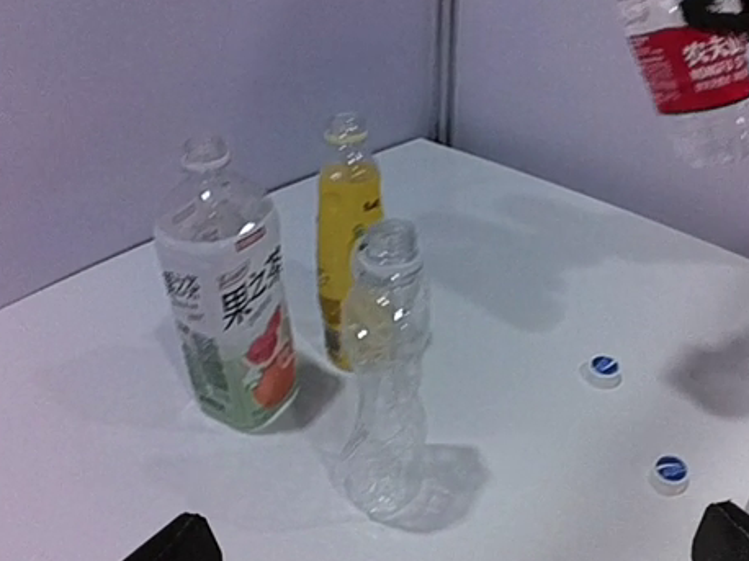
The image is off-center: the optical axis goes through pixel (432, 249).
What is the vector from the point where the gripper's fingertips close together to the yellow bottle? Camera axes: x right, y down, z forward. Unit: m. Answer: (-0.063, -0.105, 0.322)
